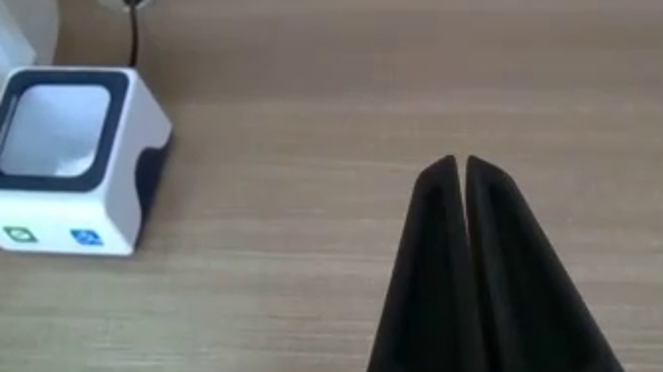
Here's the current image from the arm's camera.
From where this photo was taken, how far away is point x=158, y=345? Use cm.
Approximately 41.2 cm

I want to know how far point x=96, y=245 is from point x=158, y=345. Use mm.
Approximately 82 mm

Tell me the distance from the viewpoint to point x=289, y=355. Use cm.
Approximately 39.9 cm

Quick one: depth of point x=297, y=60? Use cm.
Approximately 52.6 cm

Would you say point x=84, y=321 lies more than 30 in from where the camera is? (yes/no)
No

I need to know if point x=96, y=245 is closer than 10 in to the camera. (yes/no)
No

